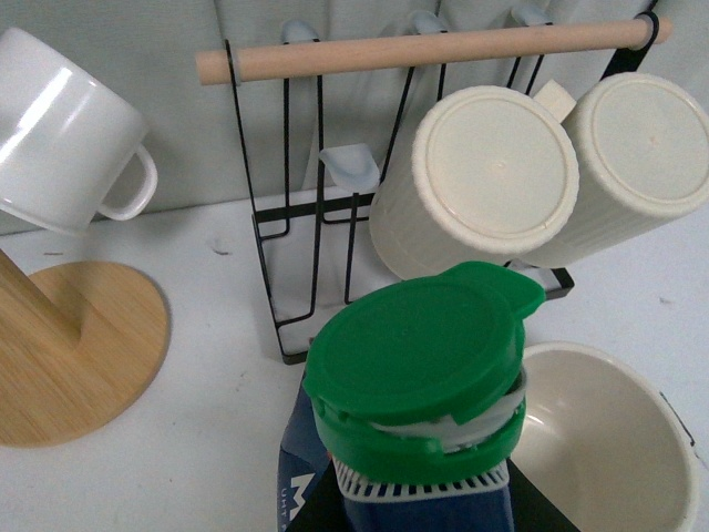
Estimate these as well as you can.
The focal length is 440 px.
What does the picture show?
A dark blue container with a green cap is in front of a black wire rack holding white cups, with more white cups to the sides.
Depth to the spot at pixel (459, 215), please. Measure in inches.
6.9
what is distance of the spot at pixel (681, 36) to the camera
Measure in inches.
12.3
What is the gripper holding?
It appears to be holding a dark blue container with a green flip-top cap.
Can you tell how far the small white cup @ (67, 144) is from the camera? Measure in inches.
7.4
Can you measure the small white cup @ (67, 144) to the spot at pixel (552, 274)? Measure in inches.
12.7
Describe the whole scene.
A dark blue container with a green cap stands out in the foreground over a white surface. Behind it, two off-white cups hang upside down on a black wire rack with a wooden bar, and a white mug hangs at the left above a round wooden base. An open white cup or bowl sits at the lower right, and a pale grey fabric-like backdrop is behind everything.
